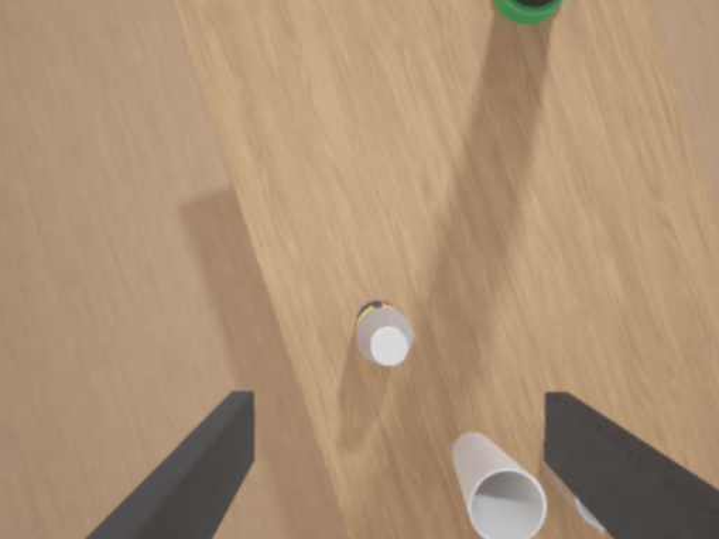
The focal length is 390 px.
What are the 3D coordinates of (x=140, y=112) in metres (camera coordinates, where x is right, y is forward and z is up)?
(-0.616, 1.109, 0.443)

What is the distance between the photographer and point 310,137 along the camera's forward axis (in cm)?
48.6

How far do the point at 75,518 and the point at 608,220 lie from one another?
1474mm

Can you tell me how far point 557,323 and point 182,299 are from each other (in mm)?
967

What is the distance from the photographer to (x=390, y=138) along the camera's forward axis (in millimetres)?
488

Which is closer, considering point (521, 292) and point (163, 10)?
point (521, 292)

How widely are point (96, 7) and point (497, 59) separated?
3.936 feet

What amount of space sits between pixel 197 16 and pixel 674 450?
79.9 centimetres

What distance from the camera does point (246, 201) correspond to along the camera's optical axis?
1.592 feet

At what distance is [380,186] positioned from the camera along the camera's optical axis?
48.7cm

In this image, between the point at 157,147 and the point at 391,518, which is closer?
the point at 391,518

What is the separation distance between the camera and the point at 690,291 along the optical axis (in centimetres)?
49.2

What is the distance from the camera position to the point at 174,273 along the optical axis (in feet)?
3.640

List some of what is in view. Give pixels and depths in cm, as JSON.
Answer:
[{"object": "bottle", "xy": [386, 339], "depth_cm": 32.1}, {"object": "cup", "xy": [500, 494], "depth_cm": 43.9}]

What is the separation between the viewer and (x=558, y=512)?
489 mm

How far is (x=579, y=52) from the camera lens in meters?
0.491

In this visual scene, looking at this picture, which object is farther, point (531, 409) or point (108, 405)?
point (108, 405)

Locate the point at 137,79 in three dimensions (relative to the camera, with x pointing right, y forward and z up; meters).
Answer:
(-0.624, 1.110, 0.535)
